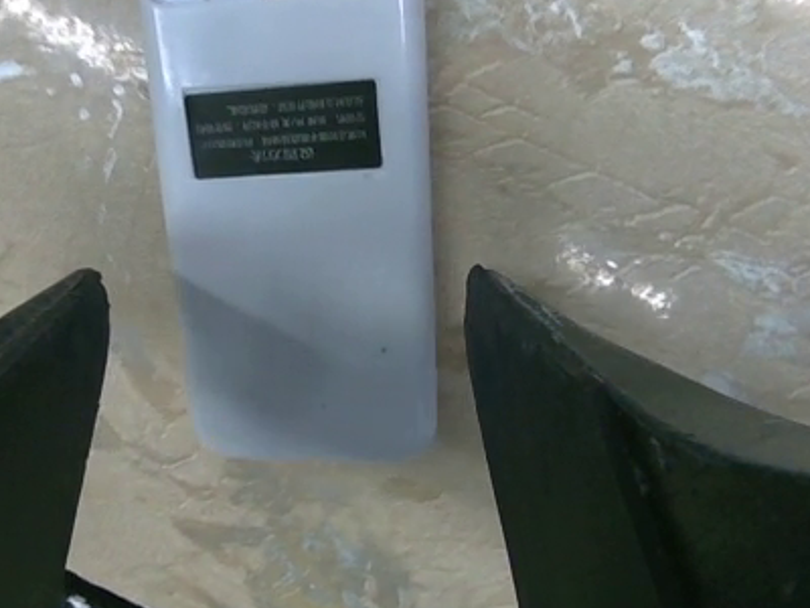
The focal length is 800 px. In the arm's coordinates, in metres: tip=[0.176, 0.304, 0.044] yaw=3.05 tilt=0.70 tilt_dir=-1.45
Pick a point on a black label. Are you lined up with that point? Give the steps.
Black label: pixel (296, 128)
Going straight down, the gripper lands at: (294, 272)
Error right in the picture ≈ 0.000 m
Error up in the picture ≈ 0.029 m
Picture right, in the arm's axes = (cos(yaw), sin(yaw)) = (cos(3.05), sin(3.05)) = (-0.996, 0.091)
Picture up, in the arm's axes = (-sin(yaw), cos(yaw)) = (-0.091, -0.996)
Move = error right · picture right + error up · picture up = 0.000 · (-0.996, 0.091) + 0.029 · (-0.091, -0.996) = (-0.003, -0.029) m
Target = tip + move = (0.176, 0.304) + (-0.003, -0.029) = (0.173, 0.275) m
Length of the move = √((-0.003)² + (-0.029)²) = 0.029 m
Lined up (within 0.02 m)? 0.029 ≥ 0.02, so no
